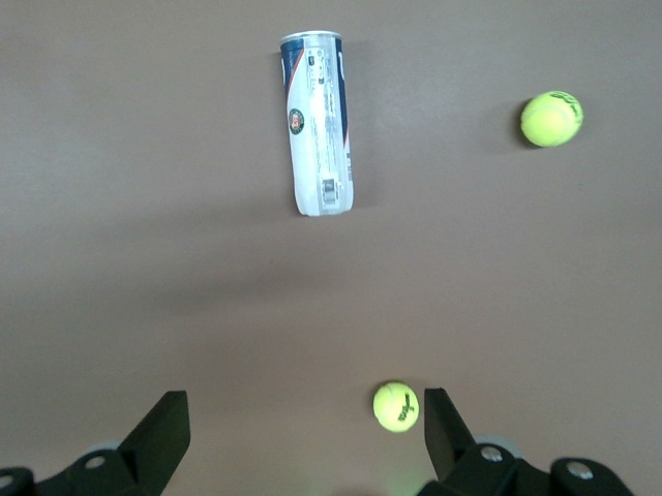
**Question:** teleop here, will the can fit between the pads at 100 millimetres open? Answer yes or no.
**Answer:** Yes.

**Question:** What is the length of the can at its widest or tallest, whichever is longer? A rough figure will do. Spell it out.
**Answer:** Two hundred eight millimetres.

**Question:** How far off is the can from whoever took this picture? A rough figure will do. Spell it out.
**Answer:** Four hundred fifty-three millimetres.

